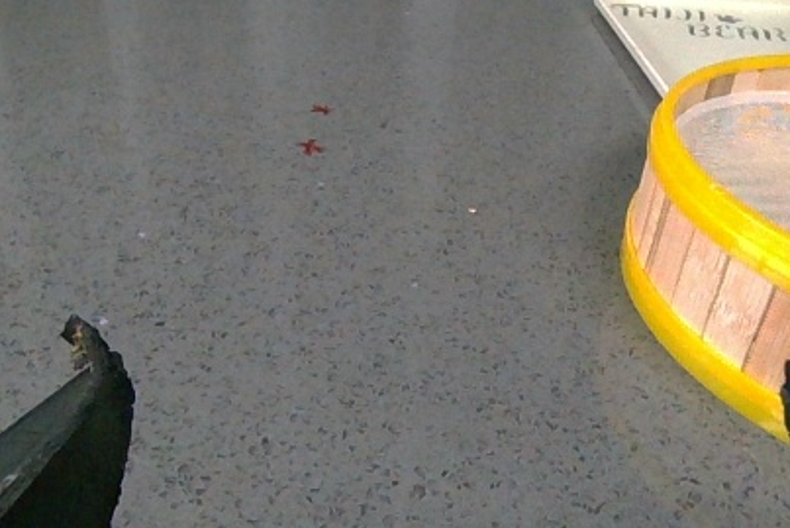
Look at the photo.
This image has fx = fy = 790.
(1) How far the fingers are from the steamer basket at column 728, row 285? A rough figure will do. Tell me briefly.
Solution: Roughly 18 centimetres.
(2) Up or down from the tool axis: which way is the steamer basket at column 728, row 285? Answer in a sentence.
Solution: You'd move down.
